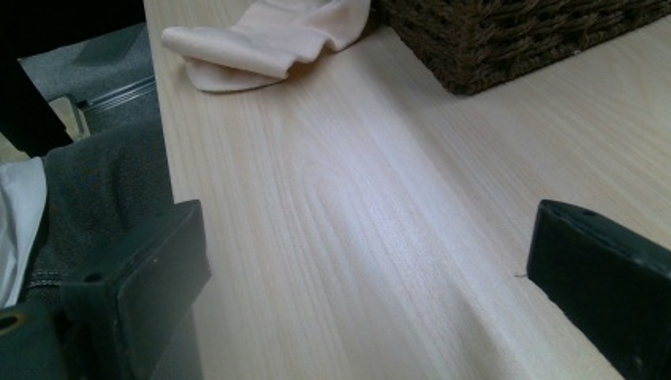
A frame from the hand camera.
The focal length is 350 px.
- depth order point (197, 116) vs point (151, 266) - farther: Point (197, 116).
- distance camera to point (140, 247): 6.8 cm.
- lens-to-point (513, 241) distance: 14.2 cm.
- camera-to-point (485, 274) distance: 13.7 cm.
